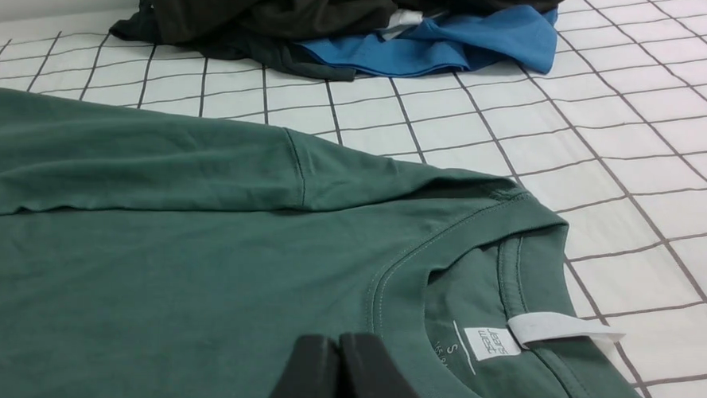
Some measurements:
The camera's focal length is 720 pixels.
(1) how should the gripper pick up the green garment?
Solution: Pinch a raised fold or edge of the fabric and lift slowly so it doesn't slip or bunch up.
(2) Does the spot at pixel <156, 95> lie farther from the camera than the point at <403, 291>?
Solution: yes
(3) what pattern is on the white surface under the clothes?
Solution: a grid of dark lines
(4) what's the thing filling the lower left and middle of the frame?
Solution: It's a dark green piece of clothing laid out and partly folded over.
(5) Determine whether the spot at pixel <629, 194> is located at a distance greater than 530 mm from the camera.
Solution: no
